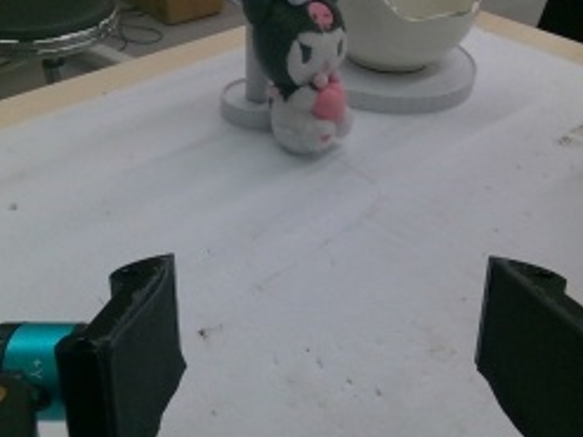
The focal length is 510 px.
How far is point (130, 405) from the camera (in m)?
0.078
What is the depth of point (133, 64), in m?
0.495
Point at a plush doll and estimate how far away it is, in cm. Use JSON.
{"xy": [293, 12], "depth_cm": 31.3}
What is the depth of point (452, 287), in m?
0.285
